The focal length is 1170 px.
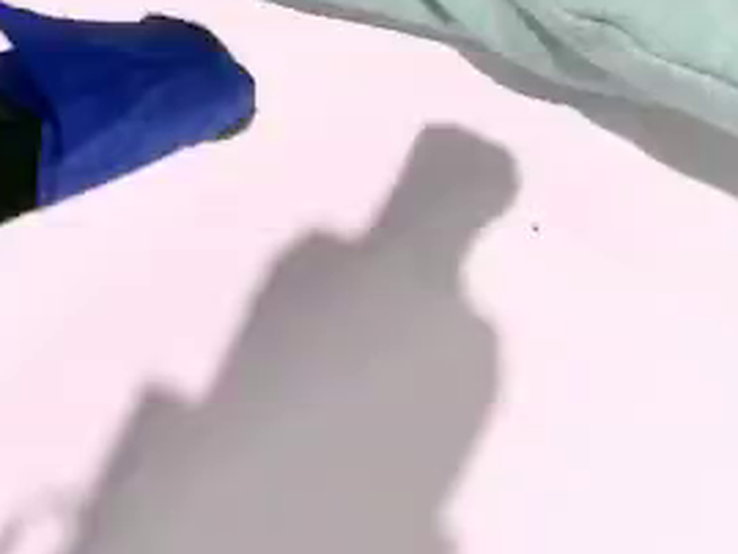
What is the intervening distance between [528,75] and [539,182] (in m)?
0.016

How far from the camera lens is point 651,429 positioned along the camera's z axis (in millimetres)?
146

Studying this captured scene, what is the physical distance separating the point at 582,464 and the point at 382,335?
0.104 ft

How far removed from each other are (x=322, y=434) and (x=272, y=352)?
0.047 feet

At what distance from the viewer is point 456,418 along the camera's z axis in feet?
0.517

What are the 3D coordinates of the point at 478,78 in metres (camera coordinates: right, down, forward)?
(0.015, -0.030, 0.156)

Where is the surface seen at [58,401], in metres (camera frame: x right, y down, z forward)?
(-0.049, 0.021, 0.190)

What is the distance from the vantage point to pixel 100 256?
18.7cm

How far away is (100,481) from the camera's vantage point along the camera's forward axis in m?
0.186

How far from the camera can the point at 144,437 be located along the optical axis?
18.2cm

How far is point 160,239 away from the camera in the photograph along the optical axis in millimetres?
181

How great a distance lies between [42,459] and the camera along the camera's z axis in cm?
19.1

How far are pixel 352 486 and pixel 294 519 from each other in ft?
0.034

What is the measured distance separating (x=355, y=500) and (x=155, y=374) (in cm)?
3.8

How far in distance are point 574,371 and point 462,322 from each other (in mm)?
16

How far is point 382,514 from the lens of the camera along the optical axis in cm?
16.3

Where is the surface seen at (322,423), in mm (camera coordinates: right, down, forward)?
(-6, 22, 167)

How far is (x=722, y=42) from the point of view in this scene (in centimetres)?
13.5
